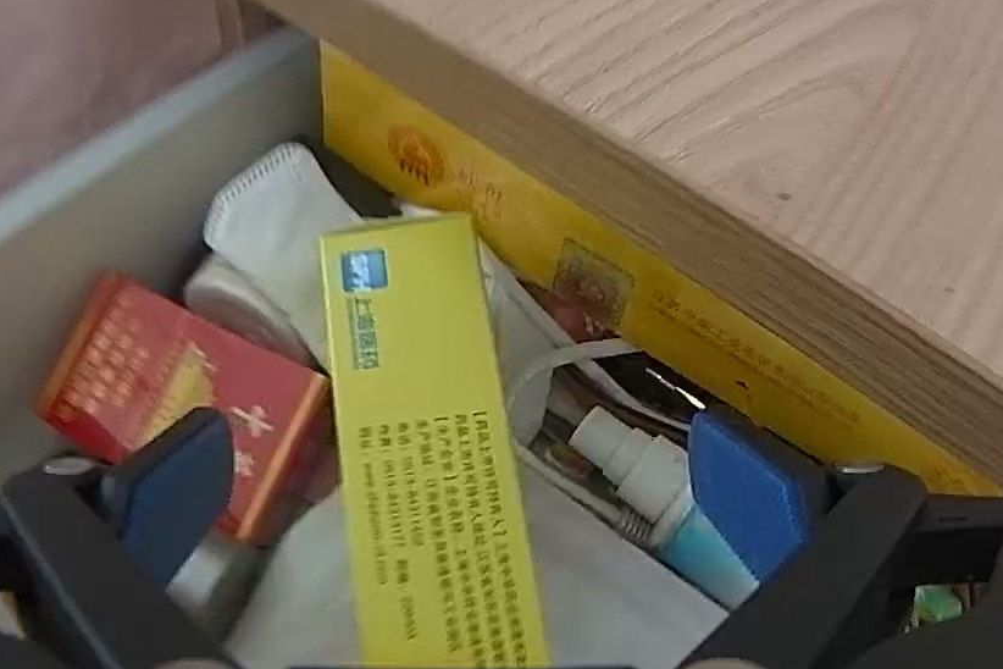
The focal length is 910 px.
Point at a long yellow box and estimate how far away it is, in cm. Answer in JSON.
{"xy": [424, 427], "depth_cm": 20.5}
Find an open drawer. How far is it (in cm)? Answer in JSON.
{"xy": [9, 293], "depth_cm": 25.8}
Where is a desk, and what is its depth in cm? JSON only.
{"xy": [812, 37], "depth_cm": 20.3}
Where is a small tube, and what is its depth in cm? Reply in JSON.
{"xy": [641, 476], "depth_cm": 24.8}
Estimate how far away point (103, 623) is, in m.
0.06
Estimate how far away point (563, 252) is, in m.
0.27
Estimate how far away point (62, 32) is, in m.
0.36
